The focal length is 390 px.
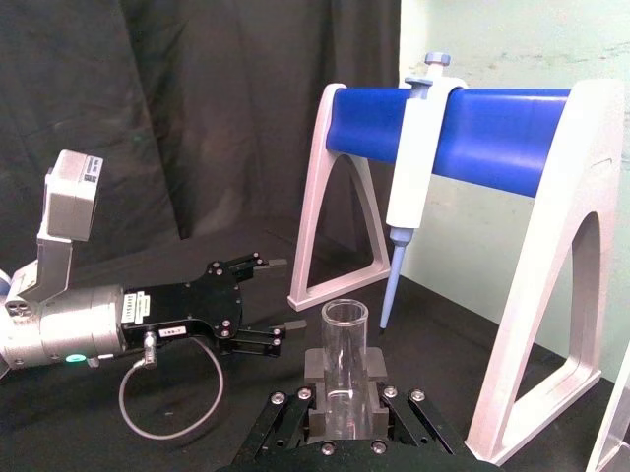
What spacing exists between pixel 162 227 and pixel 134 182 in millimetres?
99

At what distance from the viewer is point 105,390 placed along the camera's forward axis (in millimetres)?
396

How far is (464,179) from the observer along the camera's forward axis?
0.980 feet

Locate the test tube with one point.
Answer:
(346,359)

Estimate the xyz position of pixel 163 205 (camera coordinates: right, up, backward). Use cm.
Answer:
(-27.5, 5.8, -70.8)

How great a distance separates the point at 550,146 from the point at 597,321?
0.551 ft

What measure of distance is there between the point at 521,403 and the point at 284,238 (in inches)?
18.77

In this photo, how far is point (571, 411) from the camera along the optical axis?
13.48 inches

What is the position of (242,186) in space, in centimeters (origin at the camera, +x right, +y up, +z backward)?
(-14.5, 10.2, -78.4)

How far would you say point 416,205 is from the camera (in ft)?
1.030

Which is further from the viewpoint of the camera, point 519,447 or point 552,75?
point 552,75

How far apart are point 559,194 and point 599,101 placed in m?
0.054

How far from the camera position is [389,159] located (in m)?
0.367

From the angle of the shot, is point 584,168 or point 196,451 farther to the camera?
point 196,451

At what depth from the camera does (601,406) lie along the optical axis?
345 millimetres

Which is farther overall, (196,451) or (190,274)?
(190,274)

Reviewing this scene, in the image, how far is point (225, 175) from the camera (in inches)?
29.84

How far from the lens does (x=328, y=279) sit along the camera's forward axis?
0.583 m
